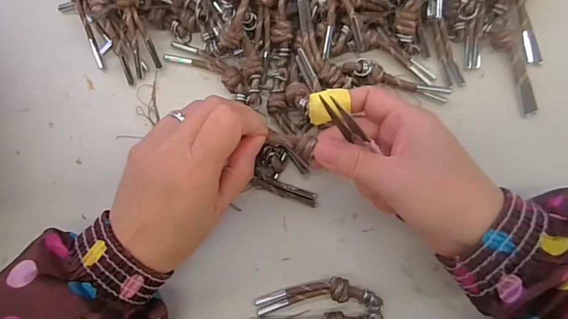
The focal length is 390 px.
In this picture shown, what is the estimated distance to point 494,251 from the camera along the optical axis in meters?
0.21

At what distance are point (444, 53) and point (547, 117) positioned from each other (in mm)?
89

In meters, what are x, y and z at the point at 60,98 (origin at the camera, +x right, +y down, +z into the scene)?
(-0.184, -0.050, 0.319)

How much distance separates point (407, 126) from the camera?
0.24 meters

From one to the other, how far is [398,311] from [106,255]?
0.20 metres

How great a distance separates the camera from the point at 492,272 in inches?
8.44

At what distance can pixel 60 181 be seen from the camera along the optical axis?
0.30 m

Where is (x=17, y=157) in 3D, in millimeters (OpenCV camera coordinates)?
(-214, -2, 308)

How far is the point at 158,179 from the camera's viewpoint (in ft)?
0.71

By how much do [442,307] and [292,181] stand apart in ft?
0.46

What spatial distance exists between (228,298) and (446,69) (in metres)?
0.24

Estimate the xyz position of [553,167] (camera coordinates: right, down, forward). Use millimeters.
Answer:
(198, 6, 301)

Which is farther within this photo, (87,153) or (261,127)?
(87,153)

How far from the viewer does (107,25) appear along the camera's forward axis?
0.31 meters

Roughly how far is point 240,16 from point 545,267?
0.24 m

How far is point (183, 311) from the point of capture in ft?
0.93

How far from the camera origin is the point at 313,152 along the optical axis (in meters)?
0.25

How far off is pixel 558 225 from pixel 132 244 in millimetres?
238

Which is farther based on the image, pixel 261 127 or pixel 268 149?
pixel 268 149

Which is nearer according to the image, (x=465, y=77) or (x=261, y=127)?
(x=261, y=127)

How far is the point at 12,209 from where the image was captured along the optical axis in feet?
0.99
